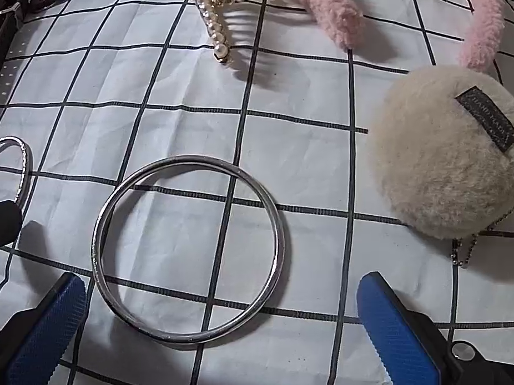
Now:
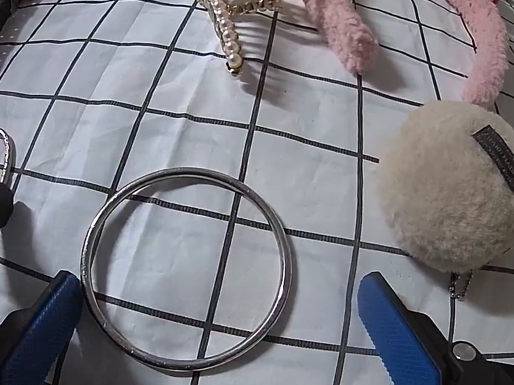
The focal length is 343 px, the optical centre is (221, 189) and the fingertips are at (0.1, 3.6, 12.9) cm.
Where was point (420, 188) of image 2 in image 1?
[402, 154]
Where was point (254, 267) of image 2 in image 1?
[251, 243]
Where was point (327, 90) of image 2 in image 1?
[317, 68]
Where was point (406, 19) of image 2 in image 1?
out of view
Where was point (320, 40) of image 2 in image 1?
[310, 19]
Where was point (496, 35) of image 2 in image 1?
out of view
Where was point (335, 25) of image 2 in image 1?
[319, 3]
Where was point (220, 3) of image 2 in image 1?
out of view
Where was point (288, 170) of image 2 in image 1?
[280, 149]
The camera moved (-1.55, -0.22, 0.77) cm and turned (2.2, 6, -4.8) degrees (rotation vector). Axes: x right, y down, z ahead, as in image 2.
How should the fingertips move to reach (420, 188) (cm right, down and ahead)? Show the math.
Match in image 1: (402, 154)
Lens distortion: too large to triangulate
Depth by eye ≈ 9.4 cm
Right of the camera ≈ 6.2 cm
Down from the camera ≈ 0.0 cm
Offset = (right, down, depth) - fingertips = (6.2, 0.0, 9.4) - (0.1, 3.6, 12.9) = (6.1, -3.6, -3.5) cm
If I closed now, would that point be between the fingertips? no
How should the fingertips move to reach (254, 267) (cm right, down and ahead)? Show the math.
Match in image 1: (251, 243)
Lens distortion: small
Without the rotation = (251, 243) rotated by (-2.2, -6, 4.8) degrees = (210, 257)
Parallax in x = 210 - 254 = -44 px
Pixels from centre = 210 - 221 = -11 px
Depth = (focal length × move right - pixels from centre × move ahead) / parallax = (343 × (-1.55) - (-11) × 0.77) / (-44) = (-531.65 - (-8.47)) / (-44) = -523.18 / (-44) = 11.9 cm
Right of the camera = (x - centre x) × depth / focal length = (254 - 221) × 11.9 / 343 = 1.1 cm
Down from the camera = (y - centre y) × depth / focal length = (267 - 189) × 11.9 / 343 = 2.7 cm
Offset = (right, down, depth) - fingertips = (1.1, 2.7, 11.9) - (0.1, 3.6, 12.9) = (1.0, -0.9, -1.0) cm
If I closed now, would that point be between the fingertips? maybe
